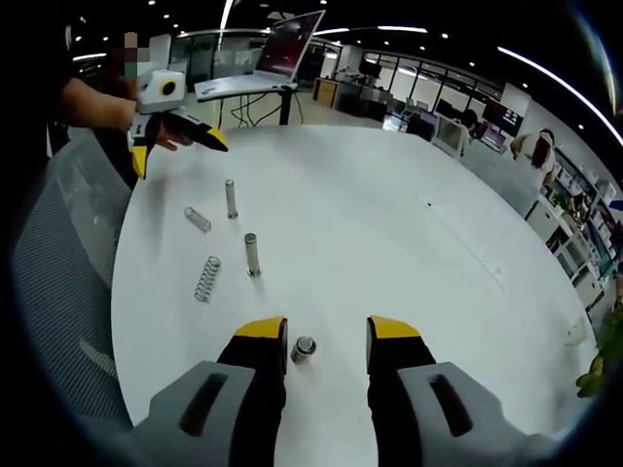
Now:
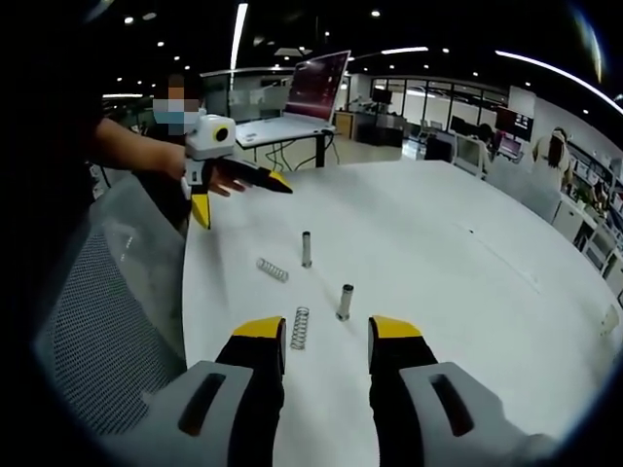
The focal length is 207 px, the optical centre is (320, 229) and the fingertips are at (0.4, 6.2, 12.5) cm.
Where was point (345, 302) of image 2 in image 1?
[251, 254]
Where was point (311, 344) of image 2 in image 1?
[216, 298]
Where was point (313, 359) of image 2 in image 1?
[218, 313]
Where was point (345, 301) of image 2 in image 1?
[250, 253]
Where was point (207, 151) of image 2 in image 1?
[153, 105]
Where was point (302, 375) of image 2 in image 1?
[206, 328]
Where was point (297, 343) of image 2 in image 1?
[201, 293]
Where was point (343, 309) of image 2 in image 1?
[251, 263]
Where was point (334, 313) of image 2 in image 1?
[247, 269]
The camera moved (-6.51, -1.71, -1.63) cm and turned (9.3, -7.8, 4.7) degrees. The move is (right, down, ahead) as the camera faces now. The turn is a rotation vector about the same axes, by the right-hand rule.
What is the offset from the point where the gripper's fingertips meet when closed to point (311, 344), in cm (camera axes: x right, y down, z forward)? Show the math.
Match in image 1: (216, 298)
Lens distortion: too large to triangulate
Estimated depth ≈ 20.5 cm
Right of the camera ≈ -1.1 cm
Down from the camera ≈ 12.9 cm
Offset = (right, down, depth) - fingertips = (-1.1, 12.9, 20.5) - (0.4, 6.2, 12.5) = (-1.5, 6.7, 8.0) cm
Is that point where the fingertips would close? no
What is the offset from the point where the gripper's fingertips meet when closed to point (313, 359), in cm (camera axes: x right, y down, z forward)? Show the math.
Match in image 1: (218, 313)
Lens distortion: too large to triangulate
Estimated depth ≈ 19.0 cm
Right of the camera ≈ -0.7 cm
Down from the camera ≈ 13.9 cm
Offset = (right, down, depth) - fingertips = (-0.7, 13.9, 19.0) - (0.4, 6.2, 12.5) = (-1.1, 7.7, 6.5) cm
Is that point where the fingertips would close? no
